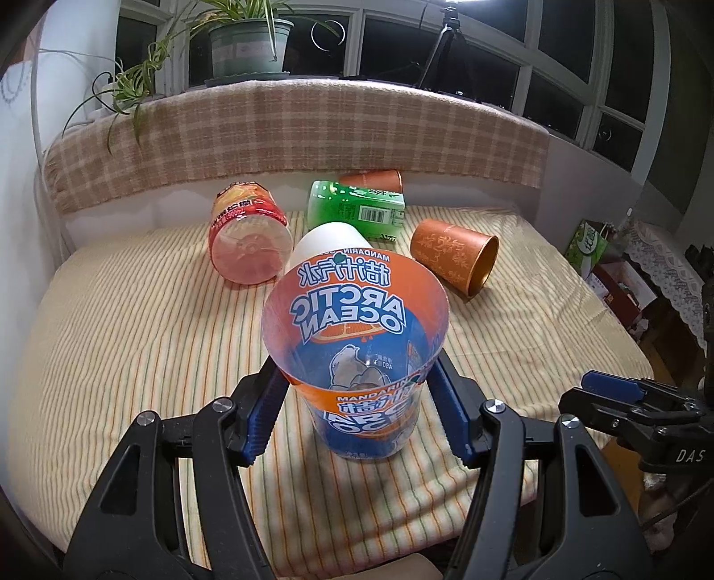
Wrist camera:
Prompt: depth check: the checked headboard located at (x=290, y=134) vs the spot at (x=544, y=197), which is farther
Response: The spot at (x=544, y=197)

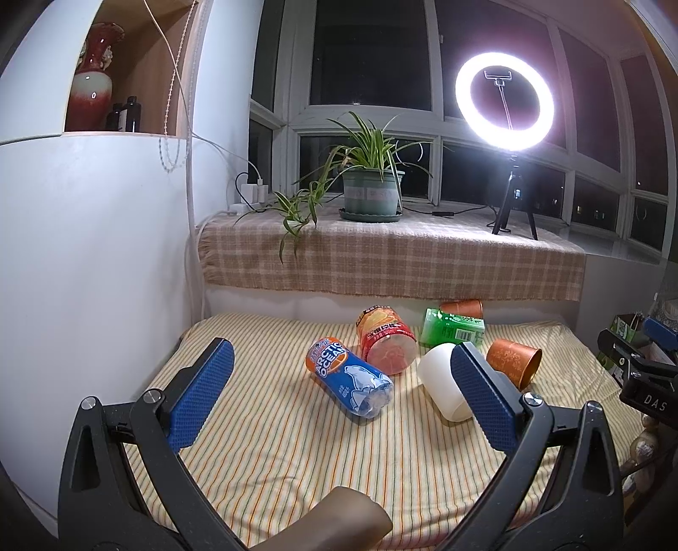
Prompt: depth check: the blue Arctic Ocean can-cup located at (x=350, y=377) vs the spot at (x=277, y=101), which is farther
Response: The spot at (x=277, y=101)

